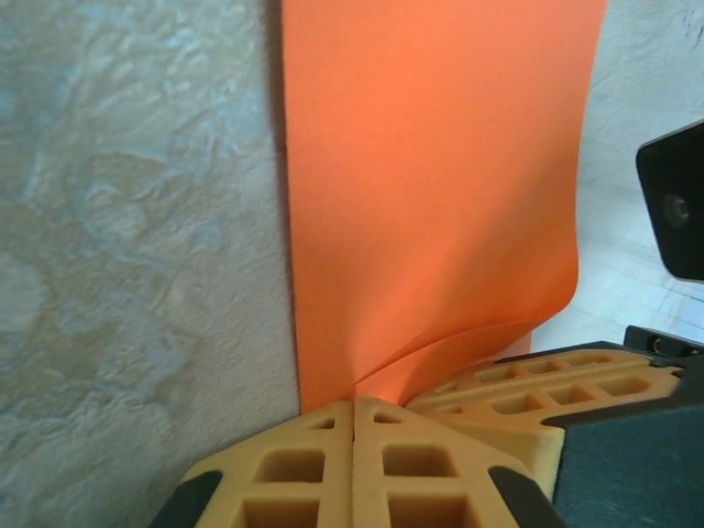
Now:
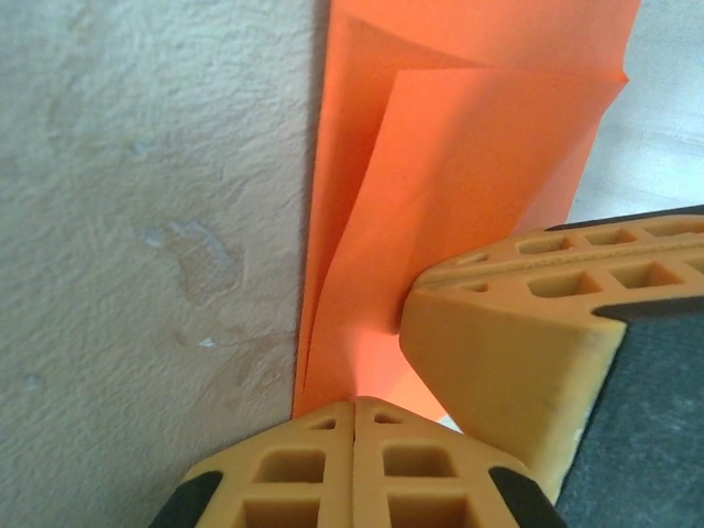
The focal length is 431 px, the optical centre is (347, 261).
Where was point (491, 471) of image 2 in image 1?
on the gripper
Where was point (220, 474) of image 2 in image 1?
on the gripper
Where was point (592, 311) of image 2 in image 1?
moved
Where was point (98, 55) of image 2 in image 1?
[176, 449]
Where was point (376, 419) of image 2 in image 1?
on the gripper
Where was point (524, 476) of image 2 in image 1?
on the gripper
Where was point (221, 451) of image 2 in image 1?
on the gripper
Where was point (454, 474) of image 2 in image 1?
on the gripper
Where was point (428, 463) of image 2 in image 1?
on the gripper
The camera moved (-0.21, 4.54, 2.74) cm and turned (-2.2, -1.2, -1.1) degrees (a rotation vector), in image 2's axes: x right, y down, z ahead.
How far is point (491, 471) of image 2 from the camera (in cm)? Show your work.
Match in image 1: it moves with the camera, so can't triangulate
Depth by eye ≈ 6.2 cm
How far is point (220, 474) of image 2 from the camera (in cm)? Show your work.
Match in image 1: it moves with the camera, so can't triangulate
Depth by eye ≈ 6.3 cm
